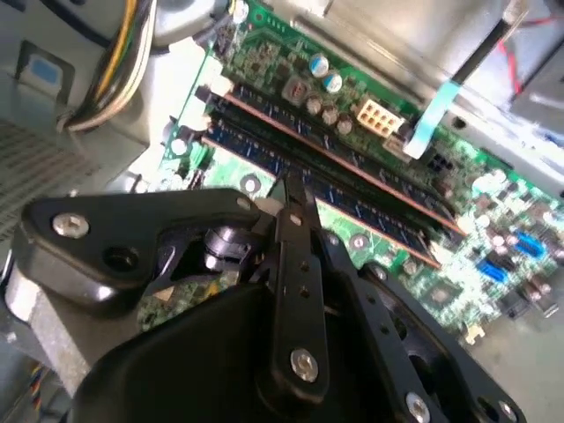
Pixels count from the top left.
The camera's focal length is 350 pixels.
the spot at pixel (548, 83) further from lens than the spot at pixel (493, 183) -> no
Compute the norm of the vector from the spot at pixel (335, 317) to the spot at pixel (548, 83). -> 16.5 centimeters
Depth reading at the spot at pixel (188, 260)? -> 10.2 centimeters
